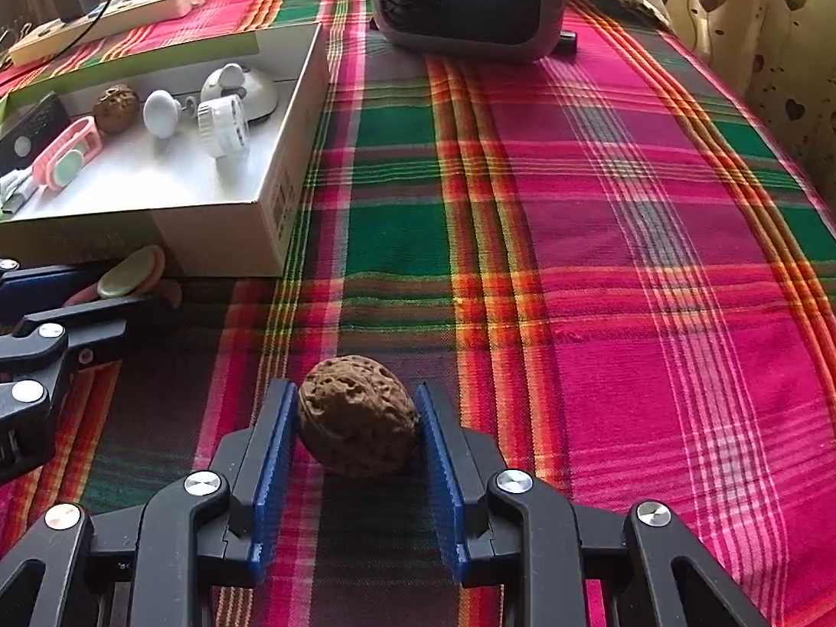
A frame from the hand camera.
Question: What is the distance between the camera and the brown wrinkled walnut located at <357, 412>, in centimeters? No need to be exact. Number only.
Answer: 10

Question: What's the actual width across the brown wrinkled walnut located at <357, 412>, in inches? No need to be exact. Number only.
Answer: 1

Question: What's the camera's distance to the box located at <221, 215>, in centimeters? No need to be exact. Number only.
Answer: 14

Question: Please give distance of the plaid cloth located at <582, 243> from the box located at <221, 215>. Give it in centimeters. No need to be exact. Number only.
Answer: 12

